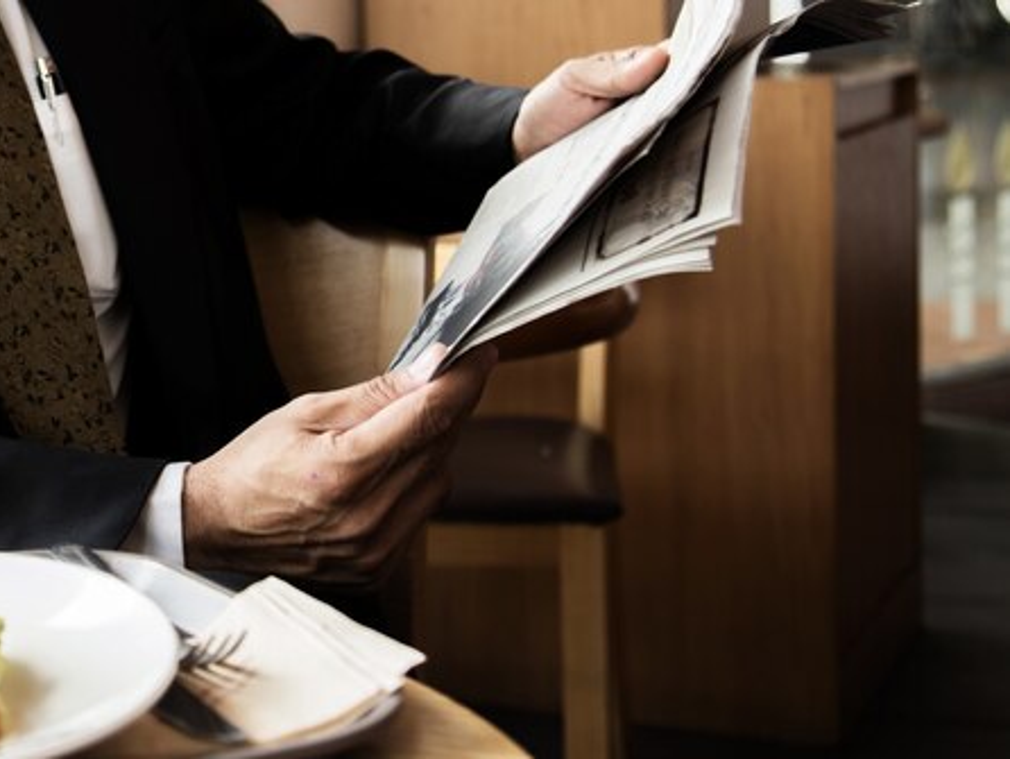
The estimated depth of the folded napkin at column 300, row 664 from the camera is one hundred twenty-three centimetres.
